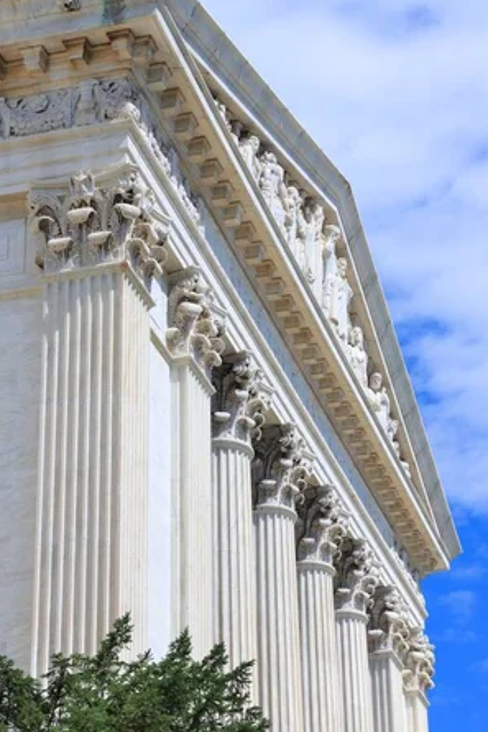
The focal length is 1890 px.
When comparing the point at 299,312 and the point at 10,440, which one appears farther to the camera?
the point at 299,312

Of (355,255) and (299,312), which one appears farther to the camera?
(355,255)

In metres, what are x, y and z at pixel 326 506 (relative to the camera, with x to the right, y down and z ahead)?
(1.85, 3.15, 42.48)

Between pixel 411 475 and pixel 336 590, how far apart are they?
747cm

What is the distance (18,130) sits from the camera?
31305 mm

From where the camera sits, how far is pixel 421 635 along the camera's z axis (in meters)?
53.9

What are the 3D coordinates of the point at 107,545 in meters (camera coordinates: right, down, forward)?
(-1.97, 2.60, 27.27)

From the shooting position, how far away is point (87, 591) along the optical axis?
26956mm

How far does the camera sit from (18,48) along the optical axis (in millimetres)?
31156

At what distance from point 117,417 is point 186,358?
14.3 ft

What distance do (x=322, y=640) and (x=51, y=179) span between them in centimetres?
1500

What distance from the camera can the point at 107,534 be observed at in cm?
2738

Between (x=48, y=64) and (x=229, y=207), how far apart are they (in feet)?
18.3

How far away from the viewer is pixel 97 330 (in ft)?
95.9

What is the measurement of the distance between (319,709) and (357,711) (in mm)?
3834

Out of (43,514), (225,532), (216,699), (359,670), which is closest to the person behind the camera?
(216,699)

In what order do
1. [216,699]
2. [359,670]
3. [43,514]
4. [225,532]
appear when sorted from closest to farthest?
[216,699], [43,514], [225,532], [359,670]

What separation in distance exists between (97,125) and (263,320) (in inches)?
349

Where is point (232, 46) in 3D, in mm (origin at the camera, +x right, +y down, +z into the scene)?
(-215, -5962, 35416)

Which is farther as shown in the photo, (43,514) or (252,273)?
(252,273)

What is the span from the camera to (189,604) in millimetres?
30276

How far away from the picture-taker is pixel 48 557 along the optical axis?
1083 inches

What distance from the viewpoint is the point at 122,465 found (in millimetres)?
27990
